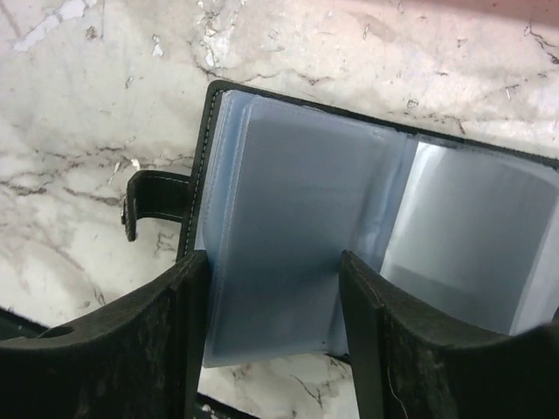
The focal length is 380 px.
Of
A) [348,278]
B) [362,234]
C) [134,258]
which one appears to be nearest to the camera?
[348,278]

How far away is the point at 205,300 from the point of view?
0.445 feet

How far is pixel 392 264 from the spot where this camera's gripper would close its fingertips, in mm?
47

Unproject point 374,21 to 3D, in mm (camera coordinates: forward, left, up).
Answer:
(140, -35, 70)

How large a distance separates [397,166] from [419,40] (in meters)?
0.05

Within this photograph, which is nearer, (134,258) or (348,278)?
(348,278)

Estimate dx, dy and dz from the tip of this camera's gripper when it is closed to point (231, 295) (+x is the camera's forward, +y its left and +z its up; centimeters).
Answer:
(-1.4, 1.6, -1.1)

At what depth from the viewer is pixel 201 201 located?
5.95 inches

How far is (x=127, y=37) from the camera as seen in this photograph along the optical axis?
0.521 feet

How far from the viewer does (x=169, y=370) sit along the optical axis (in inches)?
3.77

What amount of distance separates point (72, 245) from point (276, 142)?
123 millimetres

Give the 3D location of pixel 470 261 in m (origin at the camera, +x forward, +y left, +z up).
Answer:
(0.142, -0.073, -0.020)

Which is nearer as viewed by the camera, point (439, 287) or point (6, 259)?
point (439, 287)

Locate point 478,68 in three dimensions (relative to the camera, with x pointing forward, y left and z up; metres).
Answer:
(0.137, -0.073, 0.052)

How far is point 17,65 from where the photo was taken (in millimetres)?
171

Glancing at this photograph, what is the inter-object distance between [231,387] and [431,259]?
0.371ft

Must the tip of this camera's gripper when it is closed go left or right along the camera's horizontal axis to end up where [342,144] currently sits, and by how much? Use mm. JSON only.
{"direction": "right", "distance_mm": 24}

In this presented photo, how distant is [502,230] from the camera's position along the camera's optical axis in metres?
0.14

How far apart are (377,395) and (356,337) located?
1.05 inches

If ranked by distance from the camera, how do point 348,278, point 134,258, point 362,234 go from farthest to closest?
point 134,258, point 362,234, point 348,278

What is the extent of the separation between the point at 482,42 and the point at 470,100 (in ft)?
0.07

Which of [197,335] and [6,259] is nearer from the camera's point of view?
[197,335]

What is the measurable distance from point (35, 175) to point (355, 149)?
15.0cm

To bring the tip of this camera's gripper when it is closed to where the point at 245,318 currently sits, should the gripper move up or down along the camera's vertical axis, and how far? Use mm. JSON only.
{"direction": "down", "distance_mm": 20}

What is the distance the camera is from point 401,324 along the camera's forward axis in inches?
2.95

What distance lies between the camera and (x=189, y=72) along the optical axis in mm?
157

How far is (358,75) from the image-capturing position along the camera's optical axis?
145 millimetres
